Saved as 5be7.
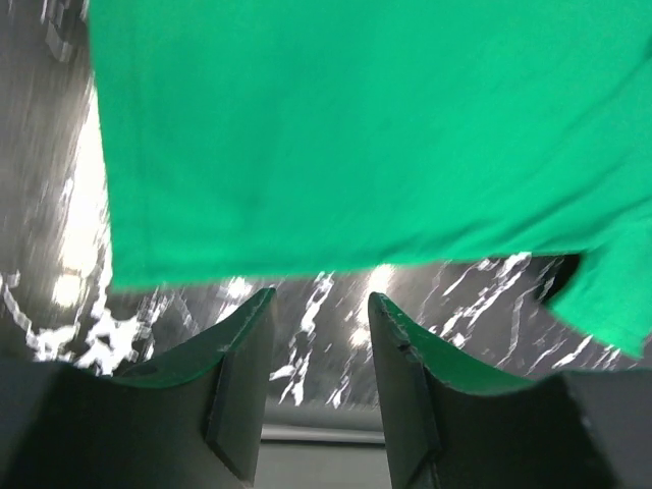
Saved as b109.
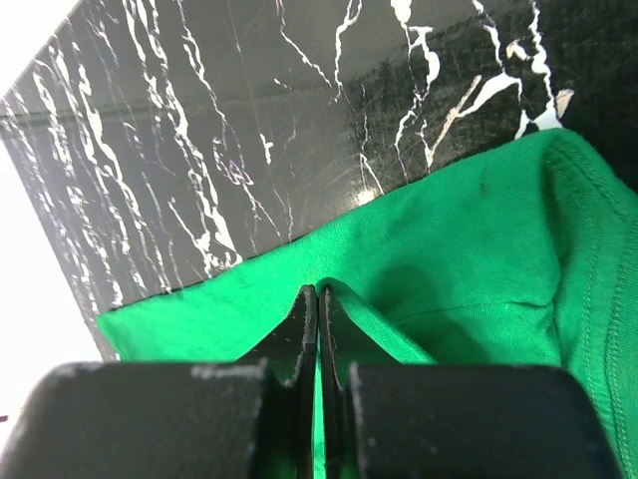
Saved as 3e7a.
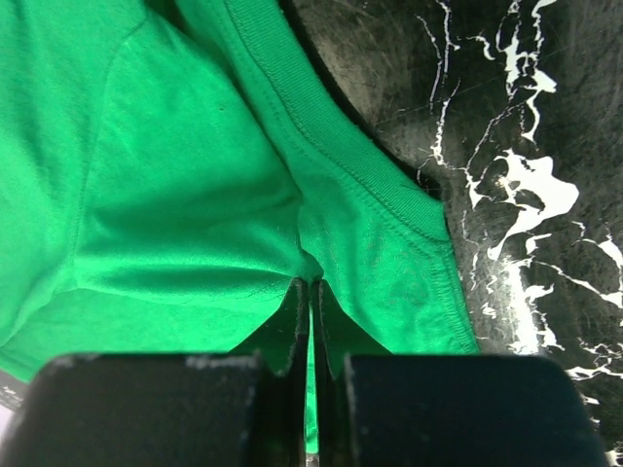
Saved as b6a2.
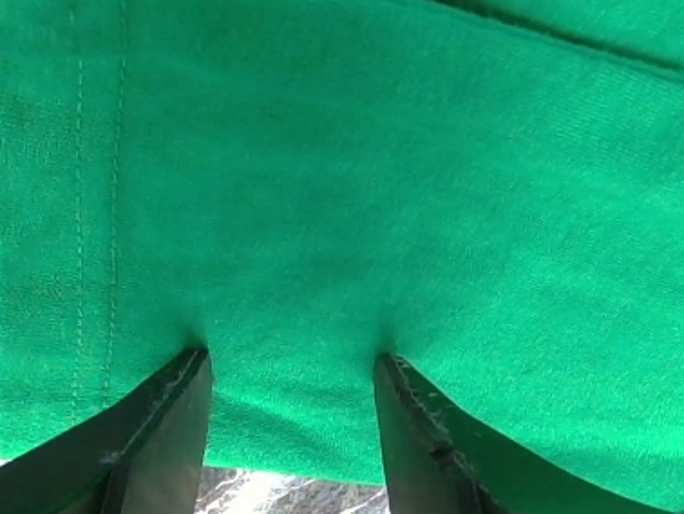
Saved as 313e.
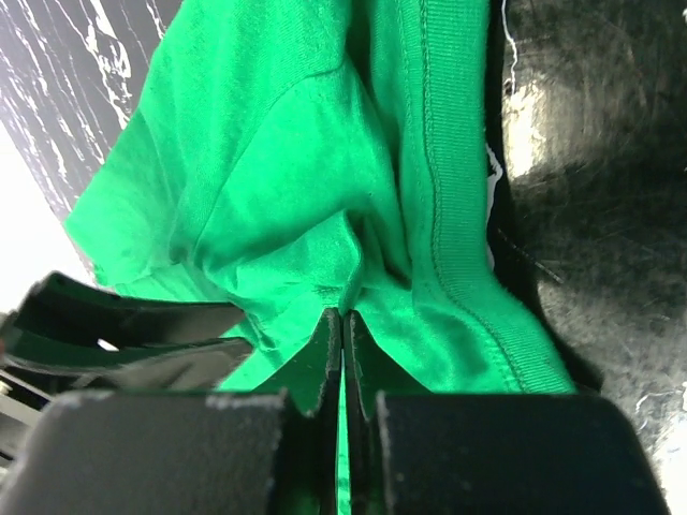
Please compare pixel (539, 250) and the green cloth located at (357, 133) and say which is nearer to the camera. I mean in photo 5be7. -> green cloth located at (357, 133)
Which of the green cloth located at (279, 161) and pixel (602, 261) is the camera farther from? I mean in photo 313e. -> green cloth located at (279, 161)
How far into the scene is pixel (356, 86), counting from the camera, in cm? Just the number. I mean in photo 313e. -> 12.7
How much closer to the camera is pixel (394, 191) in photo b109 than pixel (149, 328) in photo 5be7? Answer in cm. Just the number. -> 9.0
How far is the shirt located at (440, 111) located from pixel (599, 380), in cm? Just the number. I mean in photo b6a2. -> 8.2
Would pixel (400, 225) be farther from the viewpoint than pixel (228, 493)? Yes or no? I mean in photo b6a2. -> no
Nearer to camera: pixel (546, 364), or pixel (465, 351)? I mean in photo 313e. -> pixel (546, 364)
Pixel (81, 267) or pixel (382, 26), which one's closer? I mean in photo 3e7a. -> pixel (382, 26)
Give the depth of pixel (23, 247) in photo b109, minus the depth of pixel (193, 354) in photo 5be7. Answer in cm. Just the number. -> 55.3
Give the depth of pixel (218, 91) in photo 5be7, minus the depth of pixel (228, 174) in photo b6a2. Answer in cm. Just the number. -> 9.9
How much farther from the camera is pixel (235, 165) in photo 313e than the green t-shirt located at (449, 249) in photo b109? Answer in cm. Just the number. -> 3.4
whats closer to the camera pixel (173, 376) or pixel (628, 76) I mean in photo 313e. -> pixel (628, 76)
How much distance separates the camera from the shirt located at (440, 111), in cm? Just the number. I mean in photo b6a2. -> 11.9
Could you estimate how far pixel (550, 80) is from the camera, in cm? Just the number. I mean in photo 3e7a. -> 12.9
